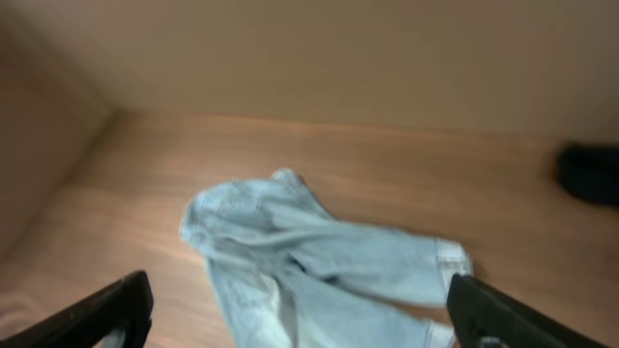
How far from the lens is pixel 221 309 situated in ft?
1.791

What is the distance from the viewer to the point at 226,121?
828mm

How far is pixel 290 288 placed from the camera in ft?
1.787

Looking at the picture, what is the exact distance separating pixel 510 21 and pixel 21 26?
1020 millimetres

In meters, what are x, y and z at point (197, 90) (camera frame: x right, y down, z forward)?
(-0.269, -0.205, 0.777)

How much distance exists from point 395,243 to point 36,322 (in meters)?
0.742

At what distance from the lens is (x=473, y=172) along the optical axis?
0.574 meters

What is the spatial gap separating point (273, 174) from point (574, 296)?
0.545 metres

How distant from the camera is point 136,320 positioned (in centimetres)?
8.6

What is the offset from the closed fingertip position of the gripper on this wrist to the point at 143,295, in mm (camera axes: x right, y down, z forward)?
(-47, 0, -5)

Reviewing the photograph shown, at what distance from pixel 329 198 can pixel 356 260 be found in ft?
0.446

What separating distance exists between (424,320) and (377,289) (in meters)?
0.080

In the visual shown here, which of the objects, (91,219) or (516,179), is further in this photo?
(91,219)

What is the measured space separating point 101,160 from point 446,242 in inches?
35.38

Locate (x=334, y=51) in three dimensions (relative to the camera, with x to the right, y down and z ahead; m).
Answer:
(0.048, -0.211, 0.545)

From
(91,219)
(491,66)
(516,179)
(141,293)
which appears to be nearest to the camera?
(141,293)

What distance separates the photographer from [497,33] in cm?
42.9

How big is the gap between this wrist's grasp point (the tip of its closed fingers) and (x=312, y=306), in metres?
0.463

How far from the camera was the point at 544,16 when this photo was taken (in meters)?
0.394

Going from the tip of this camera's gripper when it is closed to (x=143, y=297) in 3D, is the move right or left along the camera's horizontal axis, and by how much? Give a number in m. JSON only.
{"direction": "left", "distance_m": 0.047}

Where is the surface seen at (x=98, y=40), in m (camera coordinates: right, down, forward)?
(-0.484, -0.309, 0.722)

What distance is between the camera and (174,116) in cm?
89.9

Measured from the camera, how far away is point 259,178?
69.6 cm

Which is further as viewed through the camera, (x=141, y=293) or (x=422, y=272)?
(x=422, y=272)

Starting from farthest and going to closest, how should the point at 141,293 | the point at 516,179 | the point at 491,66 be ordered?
1. the point at 516,179
2. the point at 491,66
3. the point at 141,293

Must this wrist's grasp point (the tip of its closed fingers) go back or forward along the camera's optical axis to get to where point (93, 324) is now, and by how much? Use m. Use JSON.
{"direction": "back", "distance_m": 0.027}
